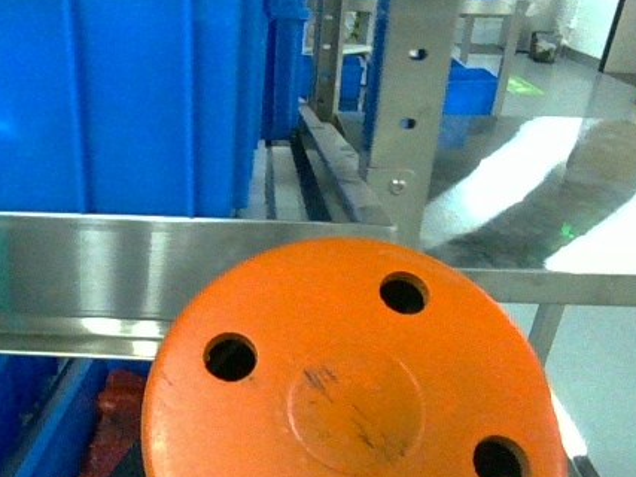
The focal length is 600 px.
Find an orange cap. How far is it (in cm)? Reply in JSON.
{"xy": [353, 458], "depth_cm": 6.4}
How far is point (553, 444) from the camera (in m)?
0.064
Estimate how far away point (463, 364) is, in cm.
6.6
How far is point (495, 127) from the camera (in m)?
1.051
